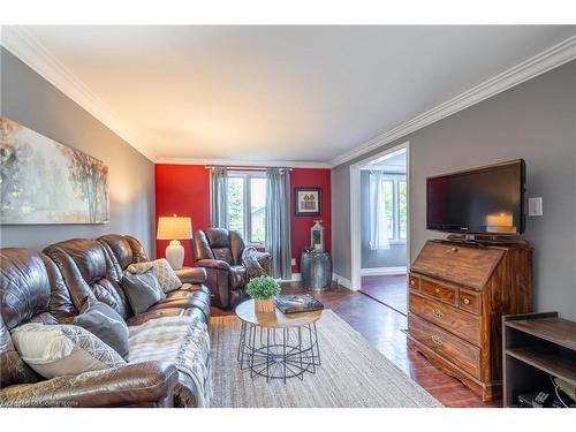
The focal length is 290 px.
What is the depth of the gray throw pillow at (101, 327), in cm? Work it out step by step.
Opposite edges: (74, 317), (129, 355)
Actual size ~ 34.9 cm
Size in pixels = sqrt((129 - 74)**2 + (355 - 317)**2) = 67 px
Distance from the camera = focal length * actual size / size in pixels = 290 * 34.9 / 67 = 151.1 cm
